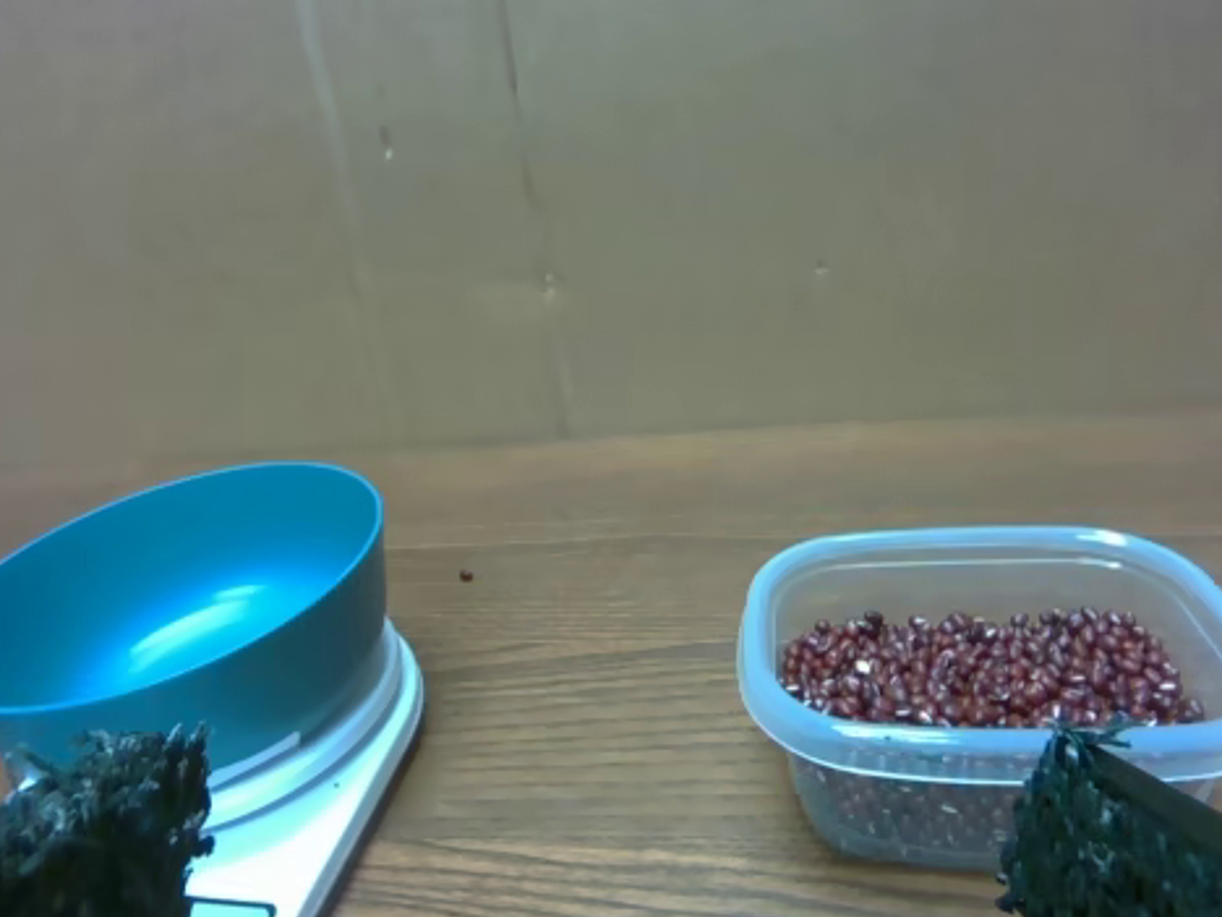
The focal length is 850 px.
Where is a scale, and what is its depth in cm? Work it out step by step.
Position in the image: (296, 798)
Edge pixels: (250, 761), (368, 827)
Span in the image = √((368 − 250)² + (827 − 761)²) = 135 px
Actual span ≈ 4.9 cm
Depth = focal length × actual span / span in the image = 850 × 4.9 / 135 = 30.9 cm
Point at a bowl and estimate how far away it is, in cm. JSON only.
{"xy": [186, 612], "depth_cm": 39.6}
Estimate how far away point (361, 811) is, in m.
0.313
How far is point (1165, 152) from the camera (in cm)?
50.6
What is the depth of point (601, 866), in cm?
29.8
